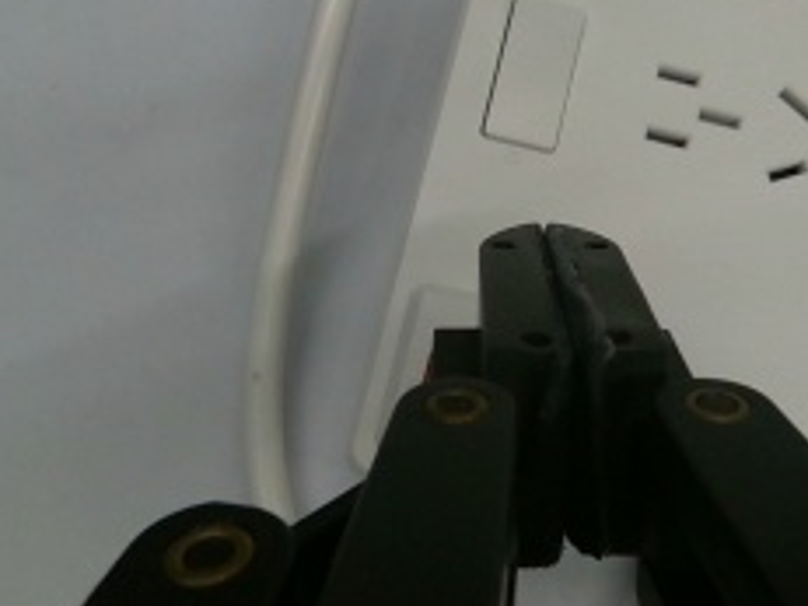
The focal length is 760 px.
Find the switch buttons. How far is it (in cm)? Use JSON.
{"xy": [533, 75], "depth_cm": 14.1}
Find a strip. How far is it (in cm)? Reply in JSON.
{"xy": [725, 75], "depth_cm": 14.4}
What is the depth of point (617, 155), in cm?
13.9
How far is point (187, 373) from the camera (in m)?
0.149
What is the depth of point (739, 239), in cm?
13.8
